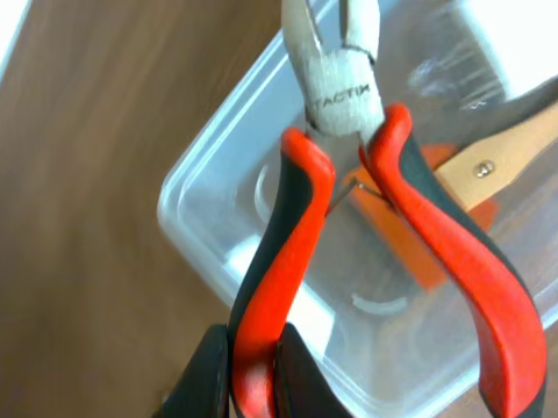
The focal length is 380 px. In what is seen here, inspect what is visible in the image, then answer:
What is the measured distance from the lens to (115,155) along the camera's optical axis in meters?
0.340

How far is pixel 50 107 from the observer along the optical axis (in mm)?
354

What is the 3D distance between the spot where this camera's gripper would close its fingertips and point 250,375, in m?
0.013

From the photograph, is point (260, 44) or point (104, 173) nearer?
point (260, 44)

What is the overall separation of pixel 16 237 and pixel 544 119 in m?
0.466

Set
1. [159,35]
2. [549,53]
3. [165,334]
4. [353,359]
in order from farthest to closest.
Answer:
[165,334]
[159,35]
[353,359]
[549,53]

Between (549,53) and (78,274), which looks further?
(78,274)

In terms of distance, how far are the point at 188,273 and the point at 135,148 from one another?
12.3 cm

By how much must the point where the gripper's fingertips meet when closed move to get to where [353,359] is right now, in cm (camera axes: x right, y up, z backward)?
(6.5, -8.4, -20.4)

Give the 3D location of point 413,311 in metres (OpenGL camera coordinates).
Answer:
(0.099, -0.077, -0.286)

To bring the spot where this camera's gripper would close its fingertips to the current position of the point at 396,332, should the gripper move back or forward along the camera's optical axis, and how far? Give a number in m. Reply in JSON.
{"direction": "forward", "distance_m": 0.195}

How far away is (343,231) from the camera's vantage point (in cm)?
29.4

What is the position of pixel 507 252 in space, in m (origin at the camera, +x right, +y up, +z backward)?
(0.157, -0.030, -0.268)

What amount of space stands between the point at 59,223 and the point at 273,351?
0.354 m

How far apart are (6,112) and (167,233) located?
22.0cm

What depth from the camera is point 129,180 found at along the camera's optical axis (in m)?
0.338

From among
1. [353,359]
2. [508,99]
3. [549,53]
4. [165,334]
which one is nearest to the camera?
[549,53]

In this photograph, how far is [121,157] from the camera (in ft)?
1.109

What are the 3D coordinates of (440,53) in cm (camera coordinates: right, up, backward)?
(11.1, 10.8, -26.8)

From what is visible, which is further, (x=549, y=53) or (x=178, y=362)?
(x=178, y=362)

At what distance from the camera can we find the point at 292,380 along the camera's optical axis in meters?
0.065

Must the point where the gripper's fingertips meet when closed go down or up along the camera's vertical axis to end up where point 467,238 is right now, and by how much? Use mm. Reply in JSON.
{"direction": "up", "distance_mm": 28}

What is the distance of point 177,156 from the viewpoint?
0.324 metres

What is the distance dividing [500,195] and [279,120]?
16.6cm

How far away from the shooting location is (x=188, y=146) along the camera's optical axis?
1.052ft

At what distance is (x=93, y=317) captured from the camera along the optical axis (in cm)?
36.0

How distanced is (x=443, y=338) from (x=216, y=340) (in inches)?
9.88
